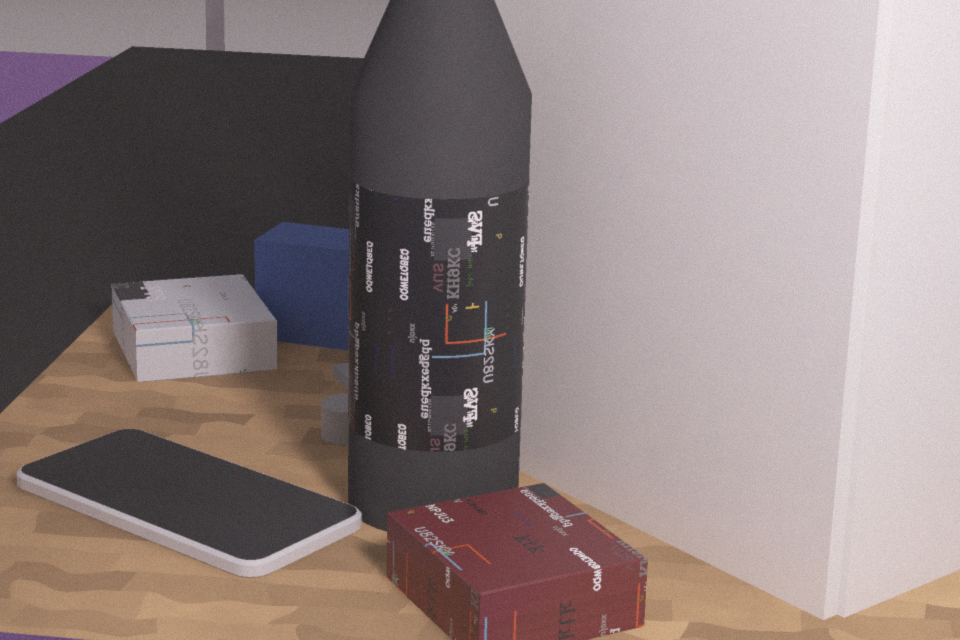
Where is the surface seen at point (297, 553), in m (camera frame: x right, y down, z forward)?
(-0.076, 0.097, 0.801)

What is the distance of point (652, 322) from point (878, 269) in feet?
0.390

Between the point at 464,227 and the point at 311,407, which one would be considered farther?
the point at 311,407

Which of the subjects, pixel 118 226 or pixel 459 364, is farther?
pixel 118 226

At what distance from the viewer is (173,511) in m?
0.828

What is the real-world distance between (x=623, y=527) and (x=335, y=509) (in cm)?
12.6

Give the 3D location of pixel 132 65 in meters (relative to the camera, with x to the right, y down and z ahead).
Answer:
(-0.321, -0.235, 1.788)

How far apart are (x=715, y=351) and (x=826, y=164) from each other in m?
0.101

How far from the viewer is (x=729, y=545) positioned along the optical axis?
2.623 feet

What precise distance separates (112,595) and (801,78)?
1.104 feet

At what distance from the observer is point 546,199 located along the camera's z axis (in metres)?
0.850

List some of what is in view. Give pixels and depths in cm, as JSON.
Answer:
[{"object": "box", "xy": [516, 568], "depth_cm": 73.3}]

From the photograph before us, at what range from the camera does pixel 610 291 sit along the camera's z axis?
2.717ft

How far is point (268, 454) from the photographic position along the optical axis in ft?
2.992

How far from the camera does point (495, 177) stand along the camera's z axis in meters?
0.786

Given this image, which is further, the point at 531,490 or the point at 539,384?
the point at 539,384

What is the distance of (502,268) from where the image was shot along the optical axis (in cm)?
80.2

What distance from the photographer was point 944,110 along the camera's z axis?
2.370ft
